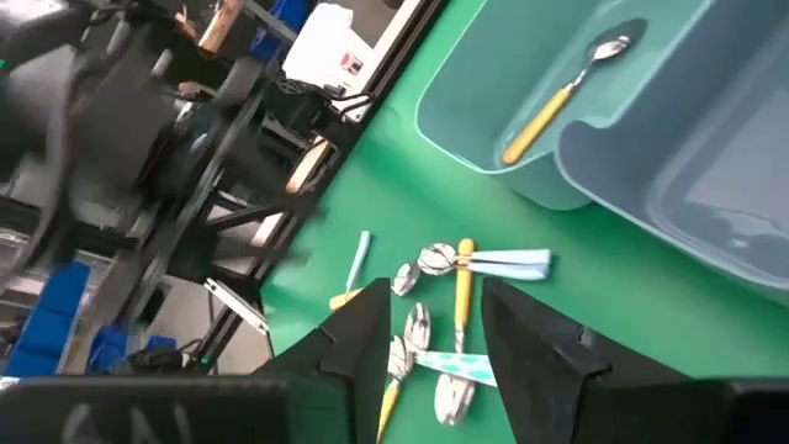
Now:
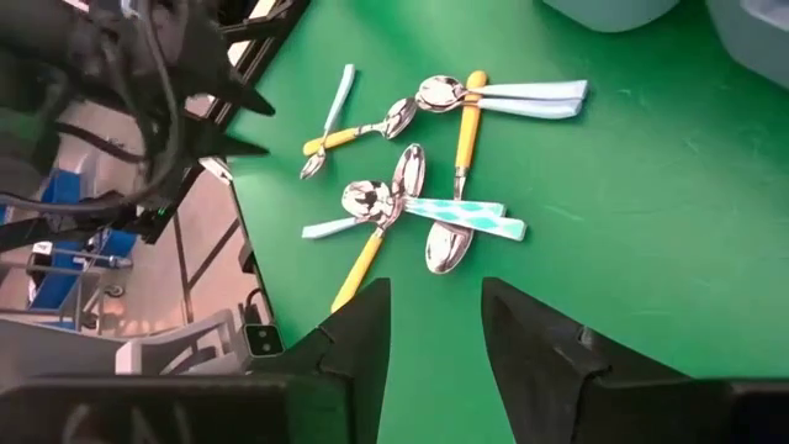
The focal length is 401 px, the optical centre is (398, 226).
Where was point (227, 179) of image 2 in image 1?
[264, 330]
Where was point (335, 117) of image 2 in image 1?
[355, 276]
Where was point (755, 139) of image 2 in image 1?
[681, 300]
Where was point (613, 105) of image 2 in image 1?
[571, 268]
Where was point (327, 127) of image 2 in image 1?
[348, 285]
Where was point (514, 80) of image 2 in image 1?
[495, 248]
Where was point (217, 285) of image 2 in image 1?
hidden
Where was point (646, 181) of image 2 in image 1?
[607, 335]
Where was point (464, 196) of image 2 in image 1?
[464, 349]
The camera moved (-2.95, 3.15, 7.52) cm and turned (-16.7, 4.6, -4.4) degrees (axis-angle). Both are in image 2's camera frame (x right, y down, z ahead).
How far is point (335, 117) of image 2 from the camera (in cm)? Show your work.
Match in image 1: (355, 276)
Lens distortion: small
With the camera's turn undone = (355, 276) rotated by (16.7, -4.6, 4.4) degrees = (322, 153)
Disparity in y = 153 − 117 = 36 px
Pixels from centre = 153 − 226 = -73 px
Depth = (focal length × move down − pixels from centre × move ahead) ÷ disparity = (401 × 3.15 − (-73) × 7.52) ÷ 36 = (1263.15 − (-548.96)) ÷ 36 = 1812.11 ÷ 36 = 50.3 cm
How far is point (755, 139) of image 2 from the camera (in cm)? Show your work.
Match in image 1: (681, 300)
Lens distortion: small
With the camera's turn undone = (681, 300) rotated by (16.7, -4.6, 4.4) degrees = (629, 200)
Disparity in x = 629 − 755 = -126 px
Pixels from centre = 629 − 398 = 231 px
Depth = (focal length × move right − pixels from centre × move ahead) ÷ disparity = (401 × (-2.95) − 231 × 7.52) ÷ (-126) = (-1182.95 − 1737.12) ÷ (-126) = -2920.07 ÷ (-126) = 23.2 cm
